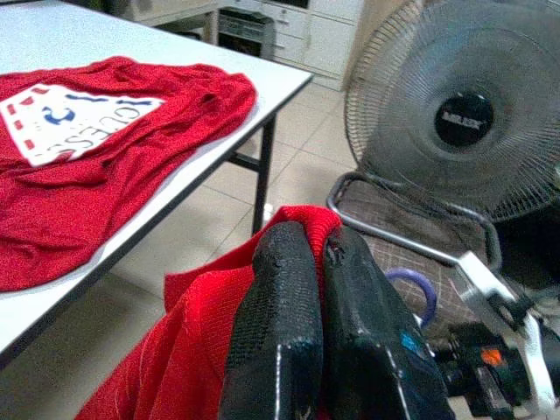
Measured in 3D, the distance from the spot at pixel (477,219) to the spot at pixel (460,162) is 8.1 inches.
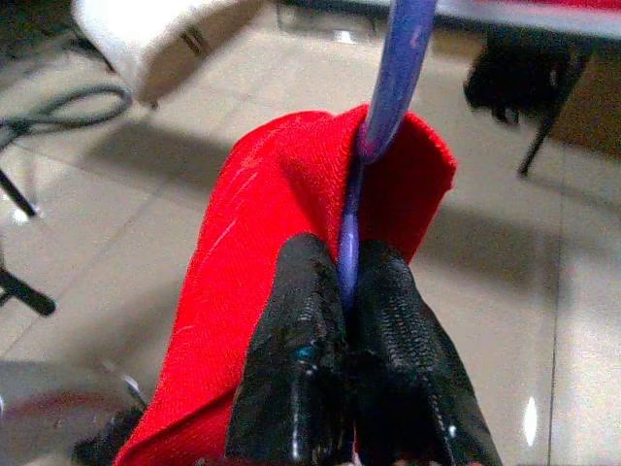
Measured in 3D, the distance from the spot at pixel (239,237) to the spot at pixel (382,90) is 3.0 inches.
